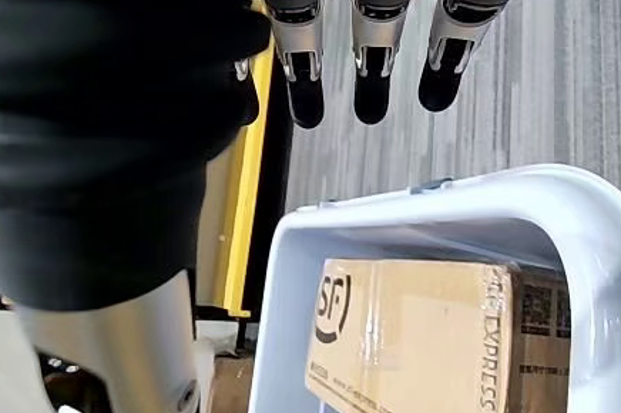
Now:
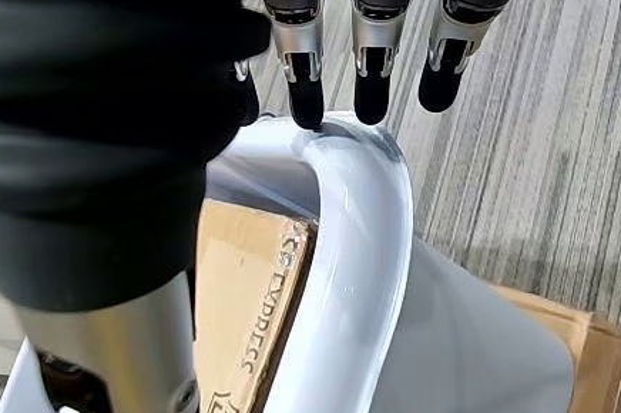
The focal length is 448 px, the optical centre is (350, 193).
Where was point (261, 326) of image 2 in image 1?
[490, 366]
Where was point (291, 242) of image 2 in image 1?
[495, 286]
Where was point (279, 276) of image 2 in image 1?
[493, 318]
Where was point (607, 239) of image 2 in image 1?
out of view
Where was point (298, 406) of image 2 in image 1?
out of view
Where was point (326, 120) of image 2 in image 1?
[530, 173]
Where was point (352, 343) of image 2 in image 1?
out of view
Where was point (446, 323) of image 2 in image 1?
out of view
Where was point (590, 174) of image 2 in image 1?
out of view
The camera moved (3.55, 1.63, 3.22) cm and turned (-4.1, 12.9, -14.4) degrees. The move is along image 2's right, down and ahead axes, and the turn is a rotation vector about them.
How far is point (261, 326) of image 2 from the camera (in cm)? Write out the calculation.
In image 1: (490, 366)
Lens distortion: small
Corrected for the turn = (490, 366) rotated by (4.1, -12.9, 14.4) degrees = (344, 341)
Disparity in x = 344 − 261 = 83 px
Pixels from centre = 344 − 350 = -6 px
Depth = (focal length × move right − pixels from centre × move ahead) ÷ disparity = (448 × 3.55 − (-6) × 3.22) ÷ 83 = (1590.4 − (-19.32)) ÷ 83 = 1609.72 ÷ 83 = 19.4 cm
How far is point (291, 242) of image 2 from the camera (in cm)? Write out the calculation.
In image 1: (495, 286)
Lens distortion: small
Corrected for the turn = (495, 286) rotated by (4.1, -12.9, 14.4) degrees = (367, 269)
Disparity in x = 367 − 291 = 76 px
Pixels from centre = 367 − 350 = 17 px
Depth = (focal length × move right − pixels from centre × move ahead) ÷ disparity = (448 × 3.55 − 17 × 3.22) ÷ 76 = (1590.4 − 54.74) ÷ 76 = 1535.66 ÷ 76 = 20.2 cm
